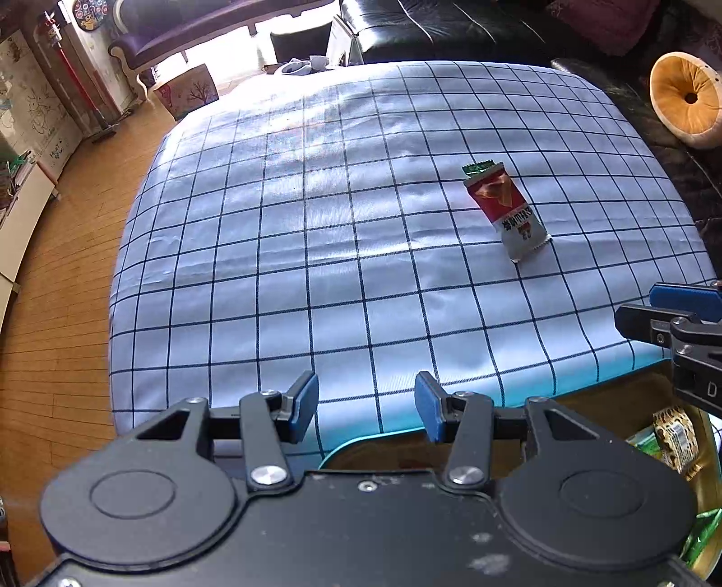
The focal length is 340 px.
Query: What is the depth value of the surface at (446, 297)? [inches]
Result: 9.4 inches
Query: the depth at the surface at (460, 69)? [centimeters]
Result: 35.8 centimeters
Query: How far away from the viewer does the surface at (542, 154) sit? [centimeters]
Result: 29.5 centimeters
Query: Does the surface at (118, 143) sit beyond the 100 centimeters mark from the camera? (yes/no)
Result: Yes
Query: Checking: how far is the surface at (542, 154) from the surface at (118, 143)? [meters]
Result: 2.327 meters
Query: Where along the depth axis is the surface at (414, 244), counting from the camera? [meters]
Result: 0.259 meters
